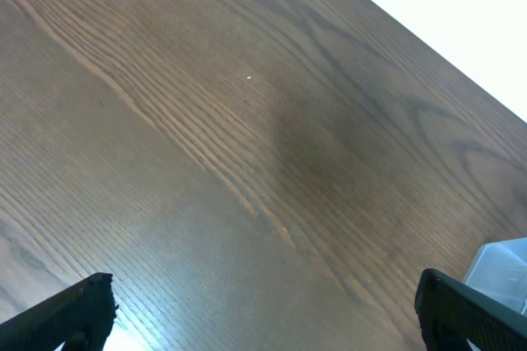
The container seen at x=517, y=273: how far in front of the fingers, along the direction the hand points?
22.9 centimeters

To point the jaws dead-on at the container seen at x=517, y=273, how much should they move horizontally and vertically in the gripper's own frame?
right 32.5 centimeters and down 21.0 centimeters

